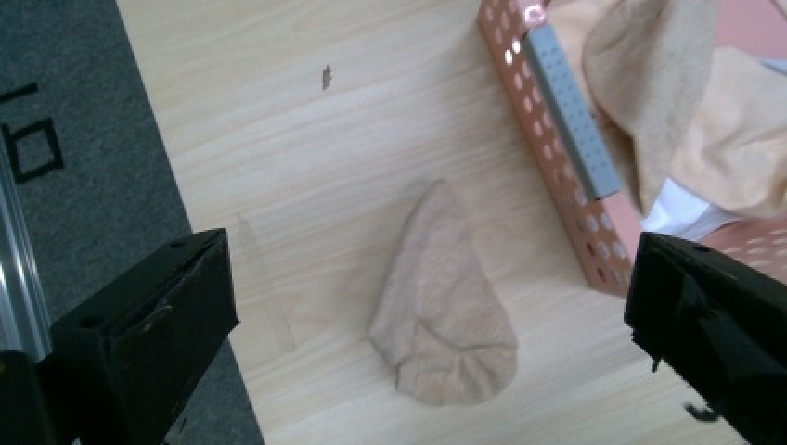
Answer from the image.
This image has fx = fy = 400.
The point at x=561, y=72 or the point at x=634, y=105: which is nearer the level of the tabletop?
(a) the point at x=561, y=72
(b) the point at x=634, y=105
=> (b)
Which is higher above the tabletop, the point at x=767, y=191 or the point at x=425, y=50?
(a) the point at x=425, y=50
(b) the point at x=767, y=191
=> (b)
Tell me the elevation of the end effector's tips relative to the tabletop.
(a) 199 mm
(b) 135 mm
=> (b)
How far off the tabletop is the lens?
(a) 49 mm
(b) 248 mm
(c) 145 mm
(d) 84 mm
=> (b)
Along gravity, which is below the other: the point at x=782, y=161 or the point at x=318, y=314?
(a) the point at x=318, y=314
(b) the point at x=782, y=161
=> (a)
